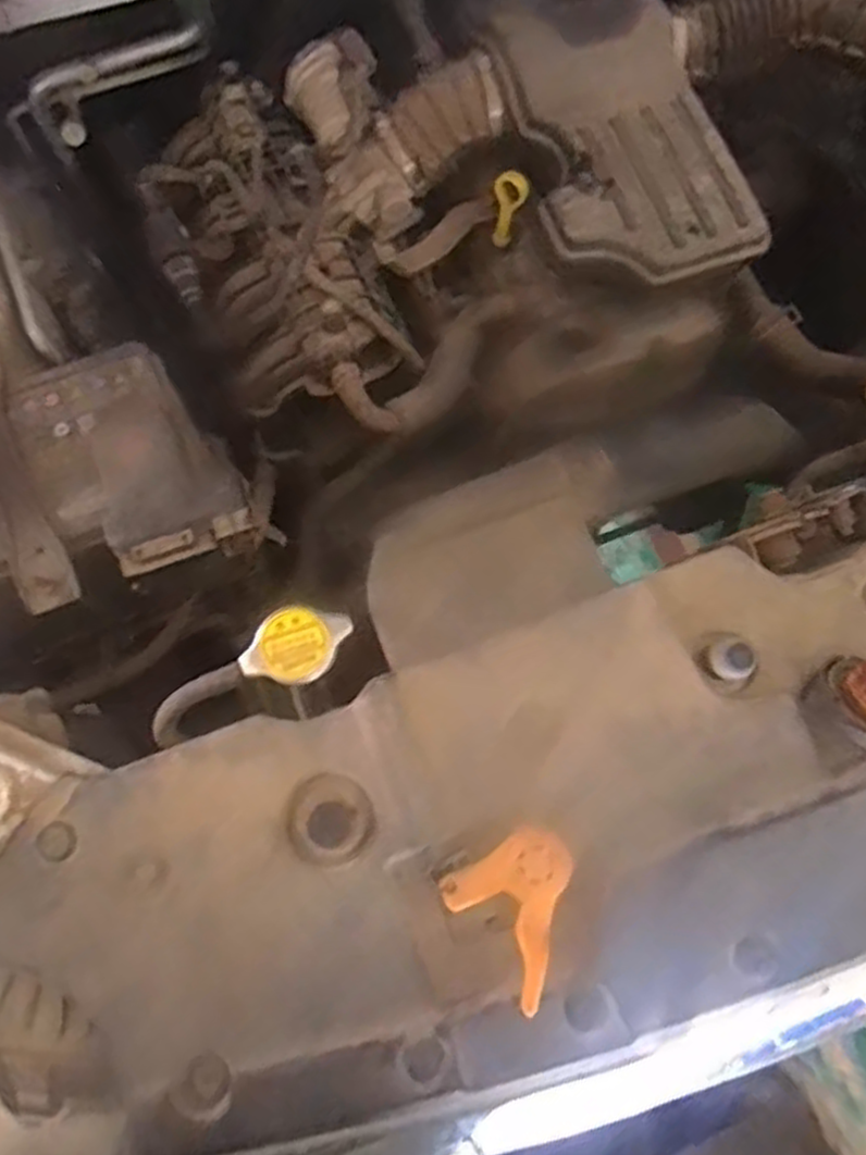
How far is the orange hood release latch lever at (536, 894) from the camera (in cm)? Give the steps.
Edge pixels: (441, 878), (537, 1011)
True span: about 8.1 cm
Span in pixels = sqrt((537 - 441)^2 + (1011 - 878)^2) = 164 px
Focal length: about 810 px
Depth = focal length * true span / span in pixels = 810 * 8.1 / 164 = 40.0 cm
